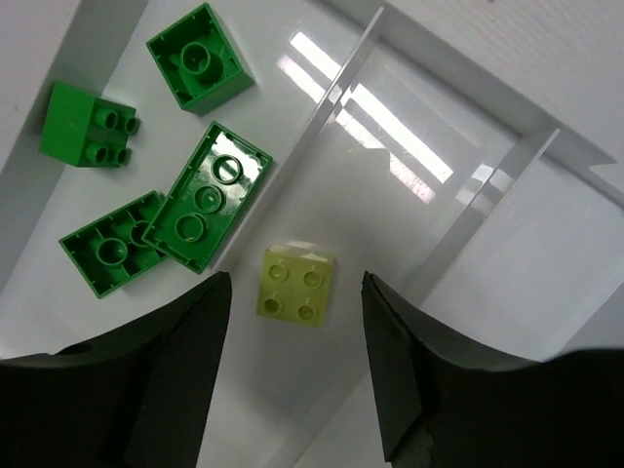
Q: Exceeds 6 centimetres in width: the dark green rectangular plastic brick @ (221, 177)?
A: no
Q: The dark green rectangular plastic brick @ (221, 177) — how long is it in cm? Just the number.
A: 6.3
Q: Looking at this photo, what's the depth of the dark green rectangular plastic brick @ (221, 177) in cm? Just the number.
A: 17.7
